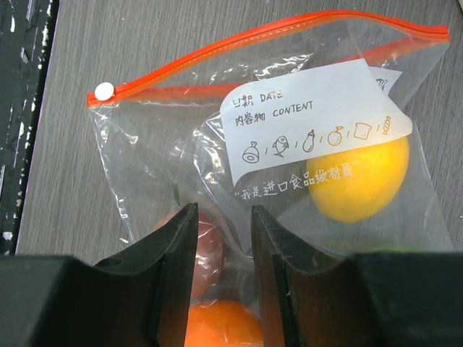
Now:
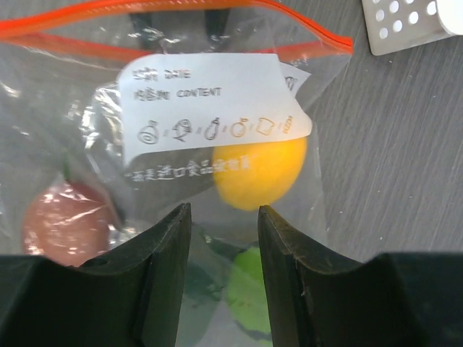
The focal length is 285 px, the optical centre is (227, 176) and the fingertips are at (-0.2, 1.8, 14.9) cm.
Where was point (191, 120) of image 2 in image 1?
[288, 135]
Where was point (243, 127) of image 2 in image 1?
[339, 135]
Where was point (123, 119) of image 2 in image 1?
[226, 145]
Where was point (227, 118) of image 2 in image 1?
[322, 128]
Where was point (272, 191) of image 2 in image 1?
[377, 198]
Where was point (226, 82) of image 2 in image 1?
[317, 94]
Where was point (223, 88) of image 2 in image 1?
[315, 101]
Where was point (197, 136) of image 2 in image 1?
[295, 150]
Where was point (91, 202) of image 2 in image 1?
[204, 225]
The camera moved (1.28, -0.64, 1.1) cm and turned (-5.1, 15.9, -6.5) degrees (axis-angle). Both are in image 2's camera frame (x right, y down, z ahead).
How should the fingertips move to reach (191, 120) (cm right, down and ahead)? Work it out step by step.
Same point in image 1: (288, 135)
Lens distortion: small
Corrected for the turn = (288, 135) rotated by (5.1, -15.9, 6.5) degrees = (214, 113)
Shift in x = 214 − 191 = 23 px
Pixels from centre = 214 − 227 = -13 px
Depth = (focal length × move right − pixels from centre × move ahead) ÷ shift = (285 × 1.28 − (-13) × 1.1) ÷ 23 = (364.8 − (-14.3)) ÷ 23 = 379.1 ÷ 23 = 16.5 cm
Right of the camera = (x − centre x) × depth ÷ focal length = (191 − 227) × 16.5 ÷ 285 = -2.1 cm
Down from the camera = (y − centre y) × depth ÷ focal length = (120 − 176) × 16.5 ÷ 285 = -3.2 cm
Offset = (right, down, depth) − fingertips = (-2.1, -3.2, 16.5) − (-0.2, 1.8, 14.9) = (-1.9, -5.0, 1.6) cm
Is that point where the fingertips would close? no
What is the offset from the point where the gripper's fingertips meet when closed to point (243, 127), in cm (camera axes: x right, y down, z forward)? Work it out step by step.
Same point in image 1: (339, 135)
Lens distortion: small
Corrected for the turn = (339, 135) rotated by (5.1, -15.9, 6.5) degrees = (261, 120)
Shift in x = 261 − 243 = 18 px
Pixels from centre = 261 − 227 = 34 px
Depth = (focal length × move right − pixels from centre × move ahead) ÷ shift = (285 × 1.28 − 34 × 1.1) ÷ 18 = (364.8 − 37.4) ÷ 18 = 327.4 ÷ 18 = 18.2 cm
Right of the camera = (x − centre x) × depth ÷ focal length = (243 − 227) × 18.2 ÷ 285 = 1.0 cm
Down from the camera = (y − centre y) × depth ÷ focal length = (127 − 176) × 18.2 ÷ 285 = -3.1 cm
Offset = (right, down, depth) − fingertips = (1.0, -3.1, 18.2) − (-0.2, 1.8, 14.9) = (1.2, -4.9, 3.3) cm
Is that point where the fingertips would close? no
